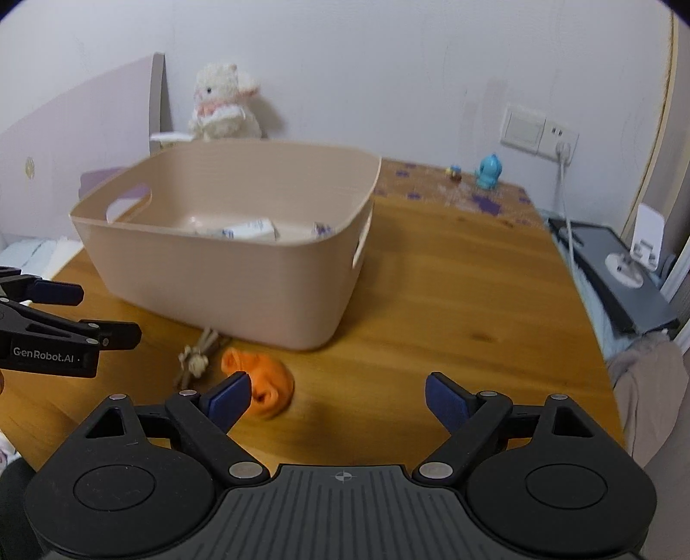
(1) Where along the depth axis is the surface at column 551, row 289, counting from the camera in cm? Just the number.
Solution: 34.9
(2) How far is the surface at column 334, row 125 to the surface at column 559, row 117 in cm? Just the number.
Solution: 48.8
(3) Tell me the distance between the camera and the surface at column 284, row 414. (Unit: cm) Just the number.
Solution: 22.9
(4) For this image, determine the depth of the surface at column 239, row 166. (Unit: cm) Just the number.
Solution: 36.2
